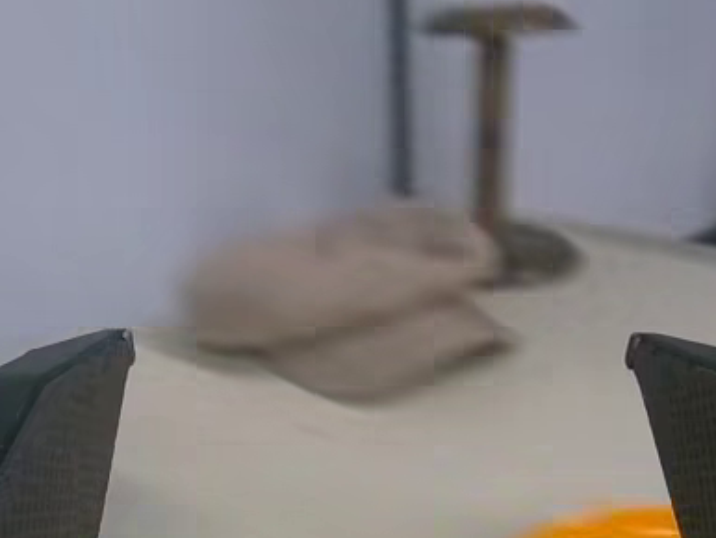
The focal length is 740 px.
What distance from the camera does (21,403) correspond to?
0.069m

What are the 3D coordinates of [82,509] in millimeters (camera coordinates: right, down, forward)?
(-30, 27, 78)

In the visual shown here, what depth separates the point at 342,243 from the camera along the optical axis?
1.576 feet

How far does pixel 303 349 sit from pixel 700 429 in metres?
0.387

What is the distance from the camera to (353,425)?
1.329 ft

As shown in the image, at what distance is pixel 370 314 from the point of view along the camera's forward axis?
47.1cm

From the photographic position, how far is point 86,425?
0.266 ft

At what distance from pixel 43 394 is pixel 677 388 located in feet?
0.243

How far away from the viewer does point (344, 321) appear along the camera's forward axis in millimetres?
469

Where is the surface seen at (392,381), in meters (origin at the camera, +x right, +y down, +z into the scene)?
(0.021, 0.069, 0.451)

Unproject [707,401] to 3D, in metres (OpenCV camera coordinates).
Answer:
(0.040, 0.015, 0.085)

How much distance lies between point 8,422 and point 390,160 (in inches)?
30.08

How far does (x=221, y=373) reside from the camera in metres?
0.462

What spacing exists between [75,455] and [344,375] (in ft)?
1.213

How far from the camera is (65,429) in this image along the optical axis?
0.248 ft

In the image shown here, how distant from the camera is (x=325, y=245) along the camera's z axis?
0.479m
